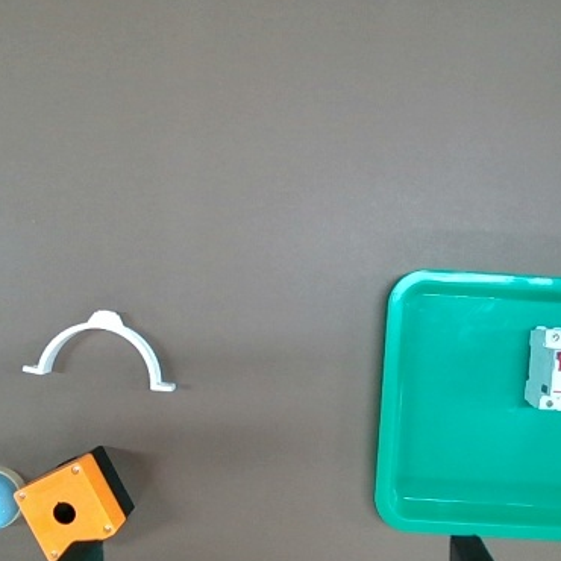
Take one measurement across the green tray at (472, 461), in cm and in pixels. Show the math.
Physical size ≈ 26.2 cm
Opposite edges: (541, 536), (557, 279)
Size in the image = sqrt((557 - 541)^2 + (536 - 279)^2) = 257 px
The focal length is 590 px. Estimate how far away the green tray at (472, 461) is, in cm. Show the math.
Depth = focal length * physical size / size in the image = 590 * 26.2 / 257 = 60.1 cm
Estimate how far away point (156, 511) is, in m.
0.619
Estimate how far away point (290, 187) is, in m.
0.590
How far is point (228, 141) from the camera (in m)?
0.587
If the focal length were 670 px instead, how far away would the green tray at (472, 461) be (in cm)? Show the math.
Depth = focal length * physical size / size in the image = 670 * 26.2 / 257 = 68.3 cm
